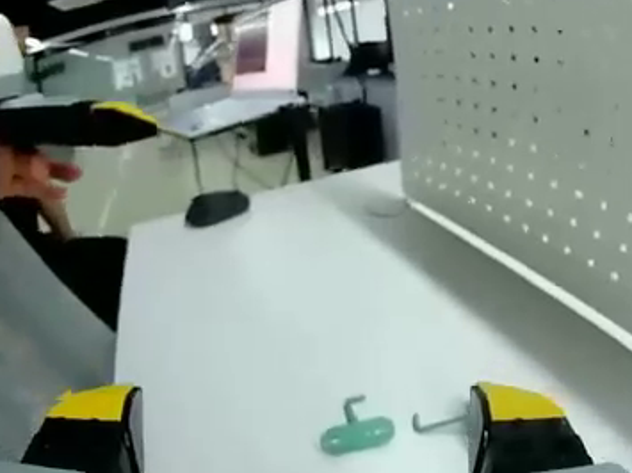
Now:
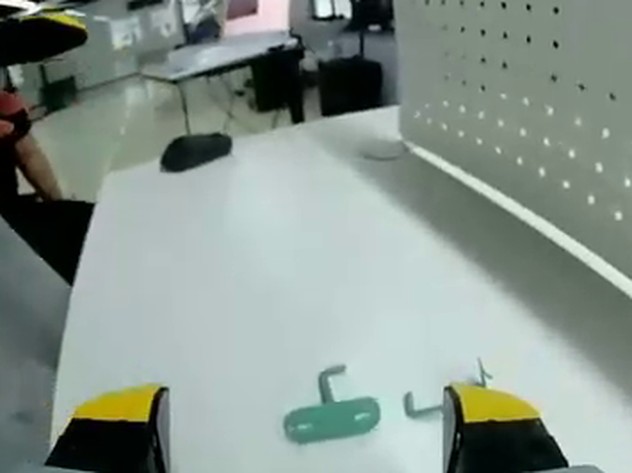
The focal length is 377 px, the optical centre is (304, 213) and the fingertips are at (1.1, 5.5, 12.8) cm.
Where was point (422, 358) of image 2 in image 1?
[427, 387]
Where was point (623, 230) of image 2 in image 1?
[618, 287]
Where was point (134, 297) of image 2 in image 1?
[177, 343]
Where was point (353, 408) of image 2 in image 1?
[372, 425]
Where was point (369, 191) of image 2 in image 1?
[376, 246]
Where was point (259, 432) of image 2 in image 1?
[297, 447]
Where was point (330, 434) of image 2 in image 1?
[356, 447]
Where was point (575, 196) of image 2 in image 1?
[575, 258]
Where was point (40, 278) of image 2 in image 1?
[84, 325]
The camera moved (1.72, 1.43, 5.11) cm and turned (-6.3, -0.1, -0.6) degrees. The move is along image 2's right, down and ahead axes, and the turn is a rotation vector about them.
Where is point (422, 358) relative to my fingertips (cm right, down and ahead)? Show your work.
Match in image 1: (427, 387)
Lens distortion: too large to triangulate
Estimated depth ≈ 18.9 cm
Right of the camera ≈ 6.4 cm
Down from the camera ≈ 8.0 cm
Offset = (right, down, depth) − fingertips = (6.4, 8.0, 18.9) − (1.1, 5.5, 12.8) = (5.3, 2.5, 6.1) cm
Between the fingers? no
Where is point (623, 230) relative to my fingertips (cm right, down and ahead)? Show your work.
Match in image 1: (618, 287)
Lens distortion: too large to triangulate
Estimated depth ≈ 19.0 cm
Right of the camera ≈ 21.9 cm
Down from the camera ≈ 1.2 cm
Offset = (right, down, depth) − fingertips = (21.9, 1.2, 19.0) − (1.1, 5.5, 12.8) = (20.8, -4.3, 6.2) cm
Between the fingers? no
